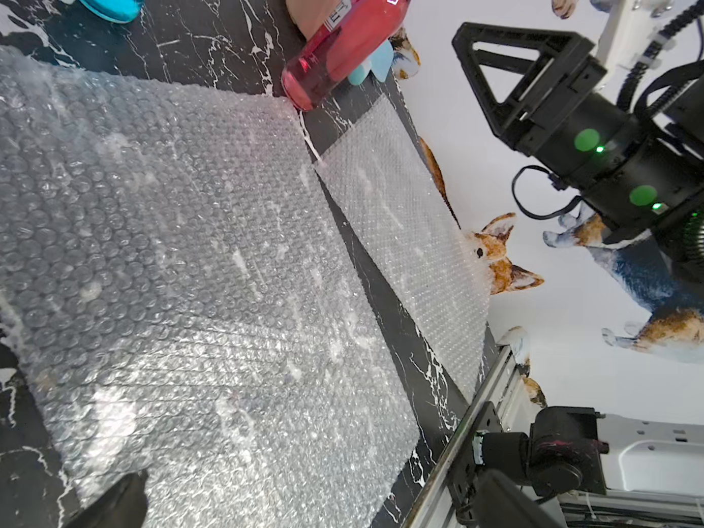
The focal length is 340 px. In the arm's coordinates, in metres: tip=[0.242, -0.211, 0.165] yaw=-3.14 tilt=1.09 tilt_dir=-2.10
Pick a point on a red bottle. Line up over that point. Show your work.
Red bottle: at (363, 22)
Spot straight below the gripper: (128, 472)
Gap right in the image ≈ 0.100 m
Gap up in the image ≈ 0.360 m
Image right, in the arm's axes = (cos(yaw), sin(yaw)) = (cos(-3.14), sin(-3.14)) = (-1.000, -0.002)
Image up, in the arm's axes = (-sin(yaw), cos(yaw)) = (0.002, -1.000)
Move = gap right × image right + gap up × image up = 0.100 × (-1.000, -0.002) + 0.360 × (0.002, -1.000) = (-0.099, -0.360) m
New position = tip + move = (0.242, -0.211) + (-0.099, -0.360) = (0.143, -0.571) m
Length of the move = √((-0.099)² + (-0.360)²) = 0.373 m
Lined up before the move (within 0.02 m)? 0.373 ≥ 0.02, so no
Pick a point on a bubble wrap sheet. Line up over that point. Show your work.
Bubble wrap sheet: at (147, 219)
Spot straight below the gripper: (128, 472)
Gap right in the image ≈ -0.019 m, after correcting for the viewing angle (in raw pixels, the point is right of the landing spot)
Gap up in the image ≈ 0.152 m
Image right, in the arm's axes = (cos(yaw), sin(yaw)) = (cos(-3.14), sin(-3.14)) = (-1.000, -0.002)
Image up, in the arm's axes = (-sin(yaw), cos(yaw)) = (0.002, -1.000)
Move = gap right × image right + gap up × image up = -0.019 × (-1.000, -0.002) + 0.152 × (0.002, -1.000) = (0.019, -0.152) m
New position = tip + move = (0.242, -0.211) + (0.019, -0.152) = (0.261, -0.363) m
Length of the move = √(0.019² + (-0.152)²) = 0.153 m
Lined up before the move (within 0.02 m)? 0.153 ≥ 0.02, so no
